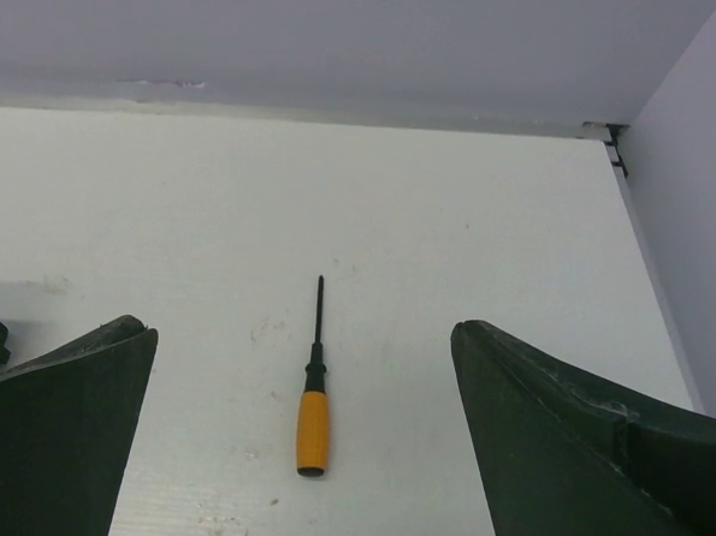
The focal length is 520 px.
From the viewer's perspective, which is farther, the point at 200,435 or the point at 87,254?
the point at 87,254

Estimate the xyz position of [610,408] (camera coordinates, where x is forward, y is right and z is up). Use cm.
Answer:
(8.6, 4.0, -2.2)

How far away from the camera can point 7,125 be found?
19.55 inches

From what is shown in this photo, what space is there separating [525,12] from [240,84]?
0.926 feet

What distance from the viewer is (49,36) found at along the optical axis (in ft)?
1.584

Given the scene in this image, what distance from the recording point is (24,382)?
0.087m

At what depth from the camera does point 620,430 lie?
2.96 inches

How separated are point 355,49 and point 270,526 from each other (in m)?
0.421

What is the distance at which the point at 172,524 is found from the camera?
1.087ft

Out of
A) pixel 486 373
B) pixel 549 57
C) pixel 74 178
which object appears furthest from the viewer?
pixel 549 57

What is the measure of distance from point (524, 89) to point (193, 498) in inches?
19.18

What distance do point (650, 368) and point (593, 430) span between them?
0.404m

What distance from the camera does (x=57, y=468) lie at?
0.091 meters

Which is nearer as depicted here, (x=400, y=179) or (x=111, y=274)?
(x=111, y=274)

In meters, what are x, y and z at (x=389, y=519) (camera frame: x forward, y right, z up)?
(0.350, 0.020, -0.168)

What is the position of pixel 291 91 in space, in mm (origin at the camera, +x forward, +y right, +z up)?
(547, -70, 186)

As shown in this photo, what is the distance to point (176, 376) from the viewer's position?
38.3 cm

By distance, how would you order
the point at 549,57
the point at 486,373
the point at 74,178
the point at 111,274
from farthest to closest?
1. the point at 549,57
2. the point at 74,178
3. the point at 111,274
4. the point at 486,373

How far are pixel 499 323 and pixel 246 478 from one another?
232mm

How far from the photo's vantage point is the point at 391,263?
45.6 centimetres

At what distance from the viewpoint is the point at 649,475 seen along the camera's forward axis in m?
0.068

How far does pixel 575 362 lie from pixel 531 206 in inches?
6.10

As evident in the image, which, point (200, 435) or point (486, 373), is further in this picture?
point (200, 435)
